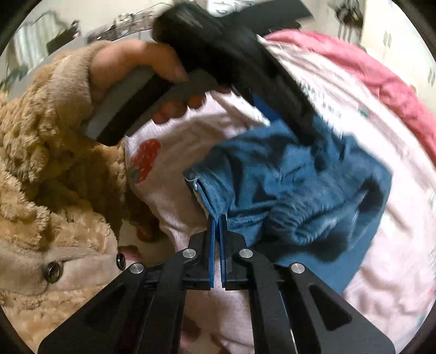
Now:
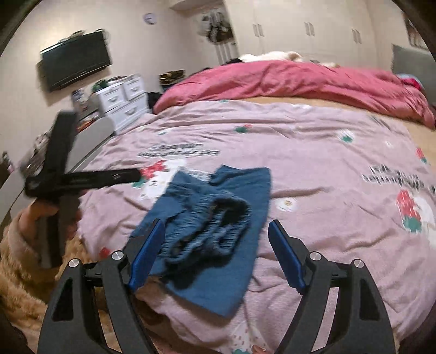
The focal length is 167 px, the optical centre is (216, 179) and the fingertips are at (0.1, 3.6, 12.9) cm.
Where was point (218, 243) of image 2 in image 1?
[351, 233]
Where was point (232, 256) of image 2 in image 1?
[341, 254]
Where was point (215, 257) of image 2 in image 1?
[328, 246]
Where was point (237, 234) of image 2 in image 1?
[359, 230]
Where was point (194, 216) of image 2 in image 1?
[338, 184]
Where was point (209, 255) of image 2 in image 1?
[327, 241]
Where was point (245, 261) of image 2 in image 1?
[348, 268]
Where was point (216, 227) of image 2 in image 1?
[352, 210]
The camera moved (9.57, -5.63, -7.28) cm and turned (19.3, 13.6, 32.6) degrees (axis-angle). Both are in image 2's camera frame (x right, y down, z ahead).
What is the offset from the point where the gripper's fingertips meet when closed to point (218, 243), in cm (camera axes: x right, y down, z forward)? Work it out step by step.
Same point in image 1: (351, 233)
Lens distortion: too large to triangulate
Depth ≈ 19.1 cm
Right of the camera ≈ 0.2 cm
Down from the camera ≈ 7.8 cm
Offset = (right, down, depth) - fingertips = (0.2, 7.8, 19.1) - (0.1, 3.6, 12.9) = (0.1, 4.2, 6.2) cm
Between the fingers? no
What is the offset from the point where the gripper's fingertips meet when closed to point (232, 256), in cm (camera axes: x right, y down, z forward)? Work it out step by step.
Same point in image 1: (341, 254)
Lens distortion: too large to triangulate
Depth ≈ 18.9 cm
Right of the camera ≈ 1.9 cm
Down from the camera ≈ 9.5 cm
Offset = (right, down, depth) - fingertips = (1.9, 9.5, 18.9) - (0.1, 3.6, 12.9) = (1.8, 5.9, 6.0) cm
Between the fingers? no
